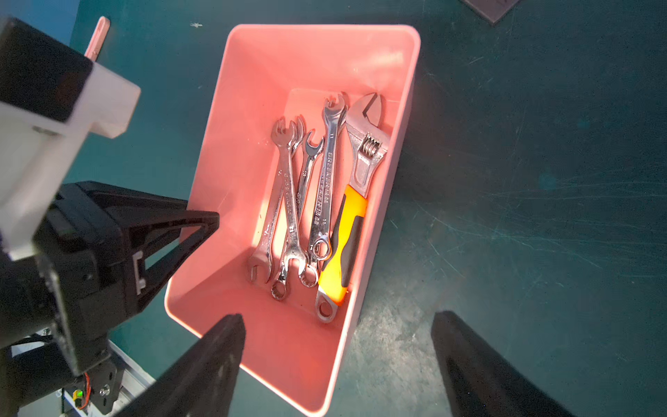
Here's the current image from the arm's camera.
Operator: what depth is the orange-and-black rubber handle at (347, 231) at
A rough figure will do.
Robot: 22 centimetres.
Operator: Is the orange-and-black rubber handle at (347, 231) to your left, gripper-wise?
Robot: Nope.
